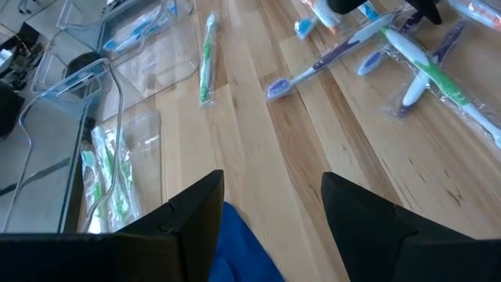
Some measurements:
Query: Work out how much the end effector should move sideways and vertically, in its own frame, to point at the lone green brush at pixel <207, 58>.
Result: 0.083 m left; 0.045 m up
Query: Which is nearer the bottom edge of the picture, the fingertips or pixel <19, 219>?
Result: Pixel <19, 219>
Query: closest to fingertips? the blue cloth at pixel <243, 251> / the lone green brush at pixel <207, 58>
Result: The blue cloth
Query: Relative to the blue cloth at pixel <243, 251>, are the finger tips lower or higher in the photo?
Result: Higher
